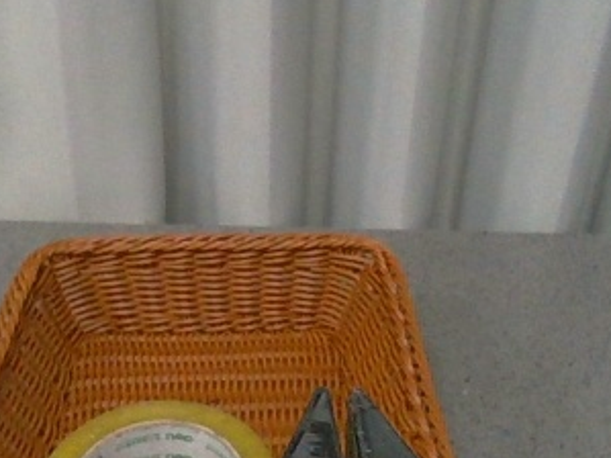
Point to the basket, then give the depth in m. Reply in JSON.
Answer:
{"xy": [209, 289], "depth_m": 0.545}

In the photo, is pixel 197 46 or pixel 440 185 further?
pixel 440 185

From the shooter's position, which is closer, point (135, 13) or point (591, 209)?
point (135, 13)

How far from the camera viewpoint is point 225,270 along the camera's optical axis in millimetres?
542

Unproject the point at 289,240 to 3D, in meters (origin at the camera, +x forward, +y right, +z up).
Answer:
(0.543, -0.011, -0.008)

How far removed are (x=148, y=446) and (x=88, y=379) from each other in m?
0.11

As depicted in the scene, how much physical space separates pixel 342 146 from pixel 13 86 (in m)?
0.28

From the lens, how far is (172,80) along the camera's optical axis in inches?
25.98

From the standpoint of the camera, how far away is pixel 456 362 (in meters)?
0.56

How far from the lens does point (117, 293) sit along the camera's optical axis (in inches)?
21.28

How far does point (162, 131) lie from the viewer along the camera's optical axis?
67.2 centimetres

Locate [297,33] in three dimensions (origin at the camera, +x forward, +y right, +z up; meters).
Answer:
(0.635, -0.007, 0.152)

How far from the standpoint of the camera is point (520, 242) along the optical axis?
0.70m

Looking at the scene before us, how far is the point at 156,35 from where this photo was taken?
63.2 centimetres

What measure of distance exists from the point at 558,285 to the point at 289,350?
23.9cm

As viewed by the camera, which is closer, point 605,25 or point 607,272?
point 605,25

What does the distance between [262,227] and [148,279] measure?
185 mm

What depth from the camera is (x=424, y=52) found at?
2.082 feet
